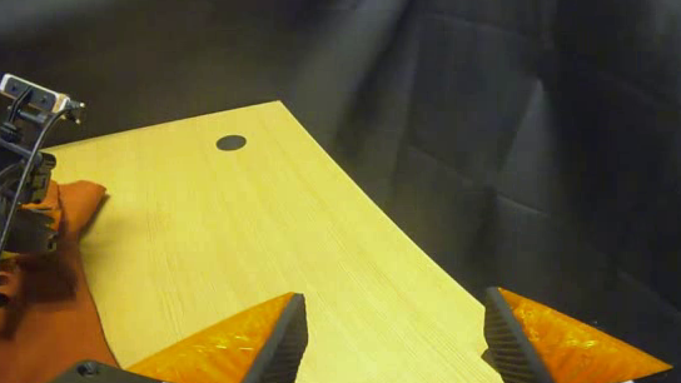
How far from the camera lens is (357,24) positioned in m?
0.76

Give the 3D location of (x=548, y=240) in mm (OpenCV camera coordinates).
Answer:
(410, 126, 723)

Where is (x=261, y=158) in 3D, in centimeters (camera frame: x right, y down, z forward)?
(-13.4, -6.0, 65.9)

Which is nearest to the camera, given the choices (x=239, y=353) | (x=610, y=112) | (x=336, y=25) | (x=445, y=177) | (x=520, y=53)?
(x=239, y=353)

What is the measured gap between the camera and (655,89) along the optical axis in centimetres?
44.6

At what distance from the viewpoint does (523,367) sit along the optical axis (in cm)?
9.8

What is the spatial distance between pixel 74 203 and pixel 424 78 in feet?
2.47

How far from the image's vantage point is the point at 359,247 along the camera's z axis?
19.19 inches

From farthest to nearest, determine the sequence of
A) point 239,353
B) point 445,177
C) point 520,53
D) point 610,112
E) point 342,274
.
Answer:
point 445,177, point 520,53, point 610,112, point 342,274, point 239,353

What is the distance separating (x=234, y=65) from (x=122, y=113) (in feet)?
0.81

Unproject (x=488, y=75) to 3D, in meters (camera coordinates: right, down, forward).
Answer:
(0.289, -0.254, 0.714)

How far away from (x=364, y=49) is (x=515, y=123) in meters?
0.36

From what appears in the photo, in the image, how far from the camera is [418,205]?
1.00 m

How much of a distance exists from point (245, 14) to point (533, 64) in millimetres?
540

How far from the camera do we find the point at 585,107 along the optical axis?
22.09 inches

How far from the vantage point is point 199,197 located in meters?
0.57

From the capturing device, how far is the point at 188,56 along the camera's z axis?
2.159ft

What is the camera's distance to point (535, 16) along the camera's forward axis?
1.912ft

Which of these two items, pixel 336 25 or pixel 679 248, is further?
pixel 336 25

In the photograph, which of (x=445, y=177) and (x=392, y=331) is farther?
(x=445, y=177)

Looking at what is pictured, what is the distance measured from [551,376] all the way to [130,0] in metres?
0.73

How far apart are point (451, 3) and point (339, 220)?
56.0cm

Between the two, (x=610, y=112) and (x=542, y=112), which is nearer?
(x=610, y=112)
